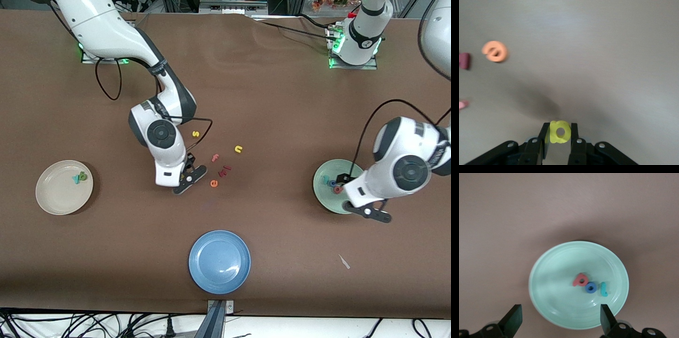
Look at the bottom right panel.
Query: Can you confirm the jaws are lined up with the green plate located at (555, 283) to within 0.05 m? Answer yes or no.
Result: yes
